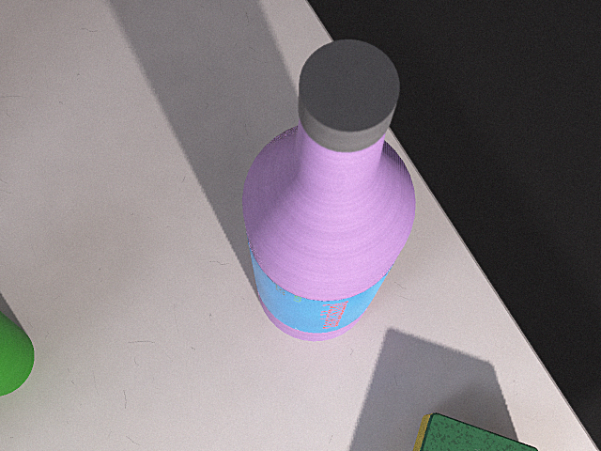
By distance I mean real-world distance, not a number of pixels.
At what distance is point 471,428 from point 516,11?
1.327m

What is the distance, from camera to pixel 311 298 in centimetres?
36.6

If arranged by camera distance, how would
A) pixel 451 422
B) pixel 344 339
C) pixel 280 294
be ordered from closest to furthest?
pixel 280 294
pixel 451 422
pixel 344 339

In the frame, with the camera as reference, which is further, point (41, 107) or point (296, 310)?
point (41, 107)

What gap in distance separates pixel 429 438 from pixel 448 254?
0.417ft

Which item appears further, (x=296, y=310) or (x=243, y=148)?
(x=243, y=148)

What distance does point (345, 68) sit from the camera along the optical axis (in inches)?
9.26

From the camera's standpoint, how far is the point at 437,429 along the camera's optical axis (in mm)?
467

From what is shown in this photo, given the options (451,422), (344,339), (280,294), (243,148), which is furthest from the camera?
(243,148)

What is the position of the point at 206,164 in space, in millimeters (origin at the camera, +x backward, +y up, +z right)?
(-545, 42, -65)

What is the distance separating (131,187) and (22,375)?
0.142 meters

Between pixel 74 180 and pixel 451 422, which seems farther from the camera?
pixel 74 180

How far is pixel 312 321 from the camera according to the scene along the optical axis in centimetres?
43.3

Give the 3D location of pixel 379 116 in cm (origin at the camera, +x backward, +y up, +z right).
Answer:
(-23.1, 3.2, 2.3)

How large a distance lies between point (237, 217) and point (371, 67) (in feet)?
1.015

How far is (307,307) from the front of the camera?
1.285ft

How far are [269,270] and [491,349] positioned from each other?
22.0 centimetres

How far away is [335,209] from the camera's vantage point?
29.5 cm

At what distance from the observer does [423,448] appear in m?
0.464

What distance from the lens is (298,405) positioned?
50.2 cm

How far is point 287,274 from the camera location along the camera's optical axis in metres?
0.335

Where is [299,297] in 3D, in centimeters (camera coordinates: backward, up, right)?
(-37.1, -3.4, -0.1)

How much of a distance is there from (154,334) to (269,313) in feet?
0.271
